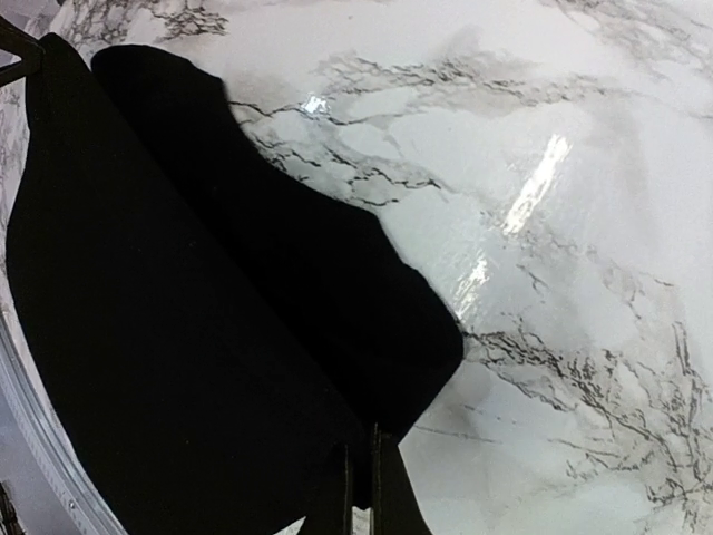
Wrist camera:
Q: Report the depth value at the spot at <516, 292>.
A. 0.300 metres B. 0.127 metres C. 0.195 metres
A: B. 0.127 metres
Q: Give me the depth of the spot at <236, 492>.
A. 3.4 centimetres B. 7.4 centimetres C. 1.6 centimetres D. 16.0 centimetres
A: D. 16.0 centimetres
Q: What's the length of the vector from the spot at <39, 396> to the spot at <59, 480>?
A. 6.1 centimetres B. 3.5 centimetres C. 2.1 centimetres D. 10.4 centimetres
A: D. 10.4 centimetres
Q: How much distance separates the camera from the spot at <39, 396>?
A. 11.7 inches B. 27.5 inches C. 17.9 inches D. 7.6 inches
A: A. 11.7 inches
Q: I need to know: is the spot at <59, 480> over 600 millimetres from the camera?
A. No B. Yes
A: A. No
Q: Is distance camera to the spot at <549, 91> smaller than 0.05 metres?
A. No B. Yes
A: A. No
